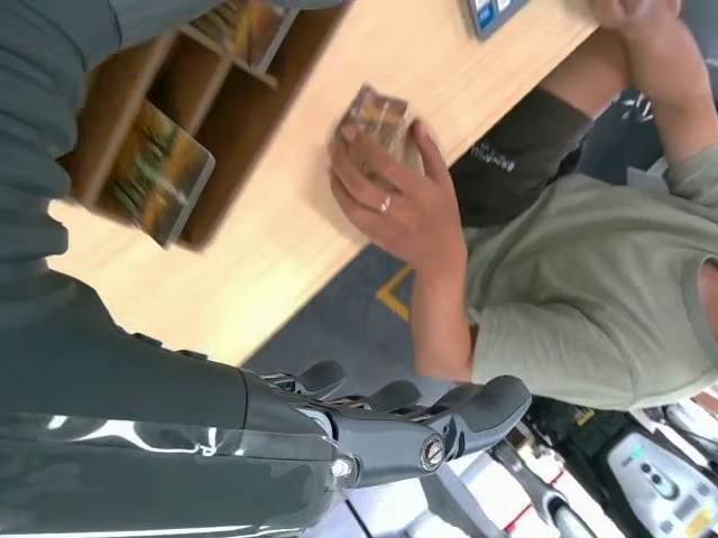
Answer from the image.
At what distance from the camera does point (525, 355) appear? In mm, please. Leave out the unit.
604
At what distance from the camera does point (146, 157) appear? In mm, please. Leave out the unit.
254
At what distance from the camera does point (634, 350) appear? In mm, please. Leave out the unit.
641
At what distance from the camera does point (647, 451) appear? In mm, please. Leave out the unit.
1575
